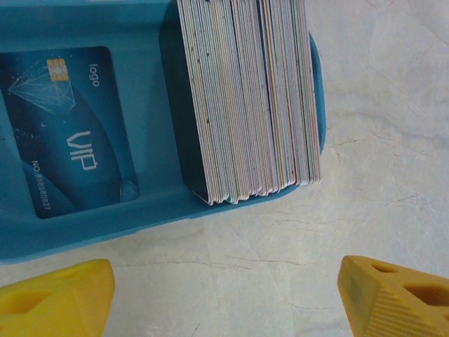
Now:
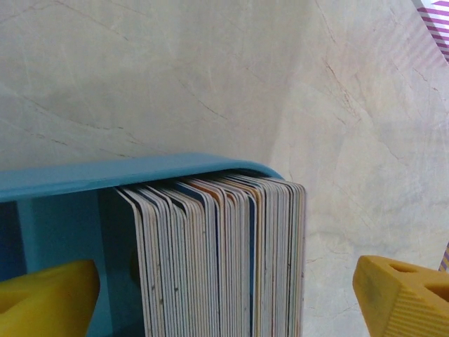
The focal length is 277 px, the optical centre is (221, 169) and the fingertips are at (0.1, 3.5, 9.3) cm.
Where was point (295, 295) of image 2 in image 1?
[306, 88]
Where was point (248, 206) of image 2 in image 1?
[254, 1]
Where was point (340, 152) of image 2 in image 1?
[373, 35]
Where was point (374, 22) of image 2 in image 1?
out of view
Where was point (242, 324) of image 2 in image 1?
[260, 95]
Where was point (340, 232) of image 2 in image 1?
[383, 117]
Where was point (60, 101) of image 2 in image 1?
out of view
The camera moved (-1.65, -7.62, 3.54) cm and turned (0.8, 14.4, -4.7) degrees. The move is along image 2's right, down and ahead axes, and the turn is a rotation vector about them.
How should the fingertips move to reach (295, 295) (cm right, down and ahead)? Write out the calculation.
In image 1: (306, 88)
Lens distortion: small
Without the rotation = (306, 88) rotated by (-0.8, -14.4, 4.7) degrees = (240, 100)
Disparity in y = 100 - 295 = -195 px
Pixels from centre = 100 - 169 = -69 px
Depth = (focal length · move down - pixels from centre · move ahead) / disparity = (277 · (-7.62) - (-69) · 3.54) / (-195) = (-2110.74 - (-244.26)) / (-195) = -1866.48 / (-195) = 9.6 cm
Right of the camera = (x - centre x) · depth / focal length = (295 - 221) · 9.6 / 277 = 2.6 cm
Down from the camera = (y - centre y) · depth / focal length = (295 - 169) · 9.6 / 277 = 4.4 cm
From the fingertips = (right, down, depth) - fingertips = (2.6, 4.4, 9.6) - (0.1, 3.5, 9.3) = (2.5, 0.9, 0.3) cm
If I closed now, would that point be between the fingertips? maybe
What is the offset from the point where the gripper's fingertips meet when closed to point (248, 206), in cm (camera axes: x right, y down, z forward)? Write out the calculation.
In image 1: (254, 1)
Lens distortion: small
Without the rotation = (254, 1) rotated by (-0.8, -14.4, 4.7) degrees = (198, 7)
Disparity in y = 7 - 206 = -199 px
Pixels from centre = 7 - 169 = -162 px
Depth = (focal length · move down - pixels from centre · move ahead) / disparity = (277 · (-7.62) - (-162) · 3.54) / (-199) = (-2110.74 - (-573.48)) / (-199) = -1537.26 / (-199) = 7.7 cm
Right of the camera = (x - centre x) · depth / focal length = (248 - 221) · 7.7 / 277 = 0.8 cm
Down from the camera = (y - centre y) · depth / focal length = (206 - 169) · 7.7 / 277 = 1.0 cm
From the fingertips = (right, down, depth) - fingertips = (0.8, 1.0, 7.7) - (0.1, 3.5, 9.3) = (0.7, -2.5, -1.6) cm
If I closed now, would that point be between the fingertips? no
